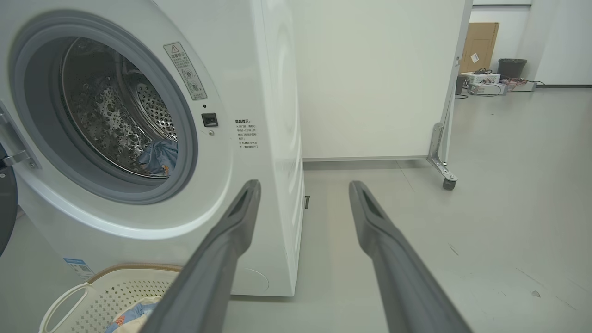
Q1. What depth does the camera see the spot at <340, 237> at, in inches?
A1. 29in

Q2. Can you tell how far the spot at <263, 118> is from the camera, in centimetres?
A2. 33cm

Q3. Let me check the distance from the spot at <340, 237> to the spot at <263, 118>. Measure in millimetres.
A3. 552mm

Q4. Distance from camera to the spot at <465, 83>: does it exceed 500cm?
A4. no

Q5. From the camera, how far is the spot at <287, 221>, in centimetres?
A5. 48cm

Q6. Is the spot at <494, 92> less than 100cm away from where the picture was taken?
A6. no

